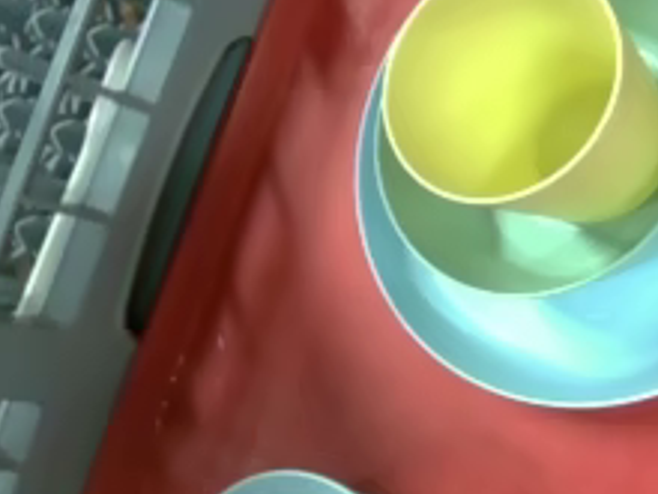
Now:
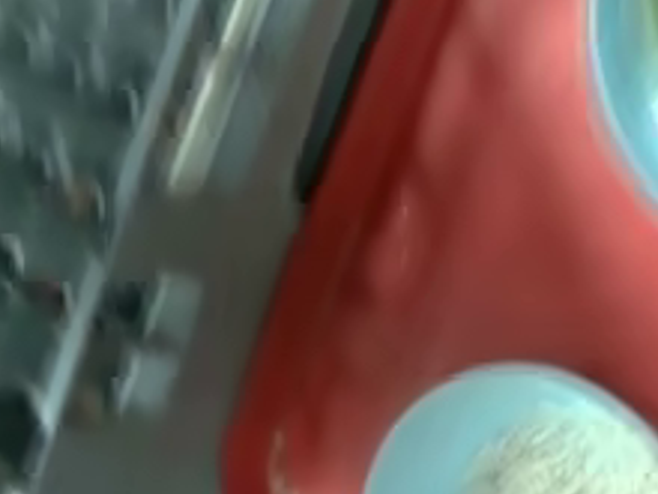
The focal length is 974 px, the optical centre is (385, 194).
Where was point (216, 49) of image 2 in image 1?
[61, 195]
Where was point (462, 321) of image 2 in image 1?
[268, 435]
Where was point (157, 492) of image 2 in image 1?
out of view
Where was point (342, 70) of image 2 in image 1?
[168, 215]
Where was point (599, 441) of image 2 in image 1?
out of view
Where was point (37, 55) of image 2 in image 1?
out of view
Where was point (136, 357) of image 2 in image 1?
out of view
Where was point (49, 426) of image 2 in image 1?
out of view
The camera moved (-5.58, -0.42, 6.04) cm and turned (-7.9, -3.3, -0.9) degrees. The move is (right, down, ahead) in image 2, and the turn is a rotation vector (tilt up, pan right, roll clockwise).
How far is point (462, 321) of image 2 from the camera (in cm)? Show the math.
Same point in image 1: (268, 435)
Lens distortion: small
With the camera's turn undone = (268, 435) rotated by (7.9, 3.3, 0.9) degrees = (324, 294)
Shift in x = 324 − 462 = -138 px
Pixels from centre = 324 − 385 = -61 px
Depth = (focal length × move right − pixels from centre × move ahead) / shift = (974 × (-5.58) − (-61) × 6.04) / (-138) = (-5434.92 − (-368.44)) / (-138) = -5066.48 / (-138) = 36.7 cm
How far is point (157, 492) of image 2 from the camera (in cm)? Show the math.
Same point in image 1: out of view, so can't triangulate
Depth ≈ 40.1 cm
